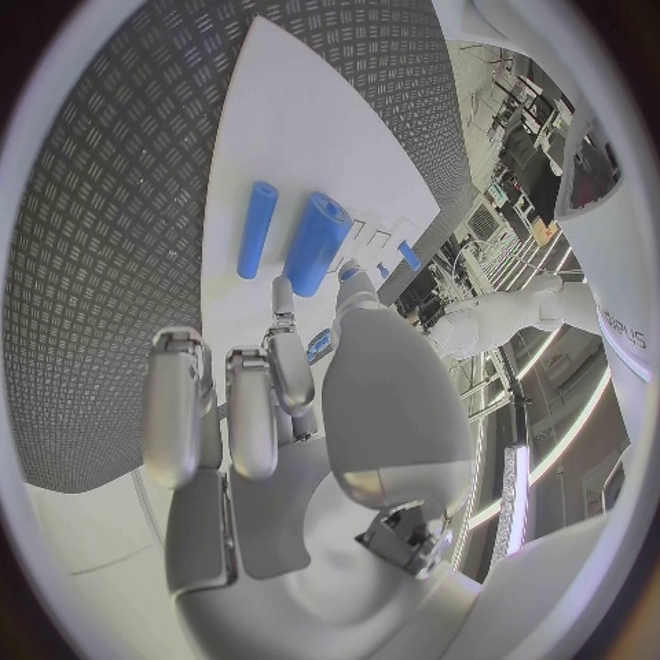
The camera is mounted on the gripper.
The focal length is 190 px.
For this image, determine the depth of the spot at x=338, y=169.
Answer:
11.1 centimetres
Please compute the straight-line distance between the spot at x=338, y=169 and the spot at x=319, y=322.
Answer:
22.9 centimetres
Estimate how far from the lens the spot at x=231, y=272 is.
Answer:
12.2 centimetres
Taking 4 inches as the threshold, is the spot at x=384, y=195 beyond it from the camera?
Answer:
Yes
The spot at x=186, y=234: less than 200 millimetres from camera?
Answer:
Yes
